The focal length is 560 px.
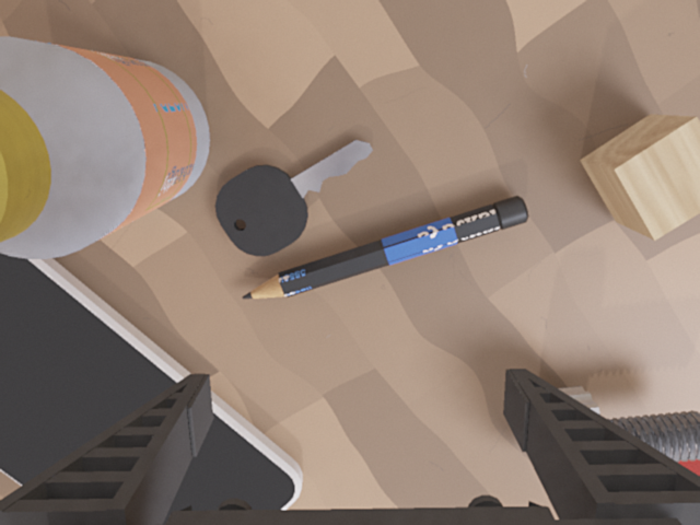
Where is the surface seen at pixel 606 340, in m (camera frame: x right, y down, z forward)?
(0.091, 0.028, 0.196)

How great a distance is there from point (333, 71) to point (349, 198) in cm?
4.0

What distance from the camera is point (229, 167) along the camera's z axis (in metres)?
0.18

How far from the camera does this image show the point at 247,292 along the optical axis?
19.3 cm

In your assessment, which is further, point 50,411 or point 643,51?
point 50,411

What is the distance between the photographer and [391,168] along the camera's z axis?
0.591ft

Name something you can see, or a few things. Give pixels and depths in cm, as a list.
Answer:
- bottle (89, 144): 10.6 cm
- block (650, 174): 15.5 cm
- key (277, 200): 18.0 cm
- pencil (395, 248): 17.9 cm
- phone (103, 380): 19.4 cm

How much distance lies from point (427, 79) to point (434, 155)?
24 millimetres

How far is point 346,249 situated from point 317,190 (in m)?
0.02

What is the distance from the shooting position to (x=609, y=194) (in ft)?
0.56

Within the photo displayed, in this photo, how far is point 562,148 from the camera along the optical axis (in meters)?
0.18

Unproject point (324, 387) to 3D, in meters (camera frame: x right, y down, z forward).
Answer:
(-0.009, 0.046, 0.203)

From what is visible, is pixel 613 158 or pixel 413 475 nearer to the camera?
pixel 613 158

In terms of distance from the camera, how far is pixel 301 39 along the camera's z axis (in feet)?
0.56

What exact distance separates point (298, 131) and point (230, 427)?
4.17 inches

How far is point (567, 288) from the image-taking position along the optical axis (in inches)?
7.51

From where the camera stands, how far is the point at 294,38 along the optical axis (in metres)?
0.17
